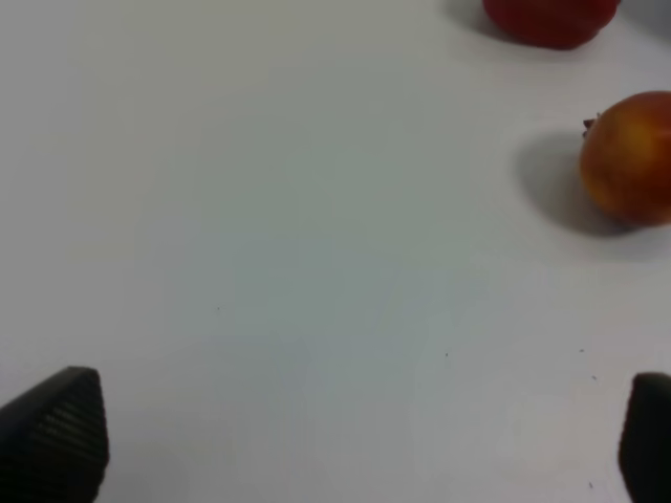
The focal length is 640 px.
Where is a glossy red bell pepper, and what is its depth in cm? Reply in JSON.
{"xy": [550, 18], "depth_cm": 47.1}
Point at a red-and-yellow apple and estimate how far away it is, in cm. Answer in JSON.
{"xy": [630, 158], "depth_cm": 36.9}
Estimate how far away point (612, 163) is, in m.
0.376
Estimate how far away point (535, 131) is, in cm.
45.4
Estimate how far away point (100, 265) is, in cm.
39.2
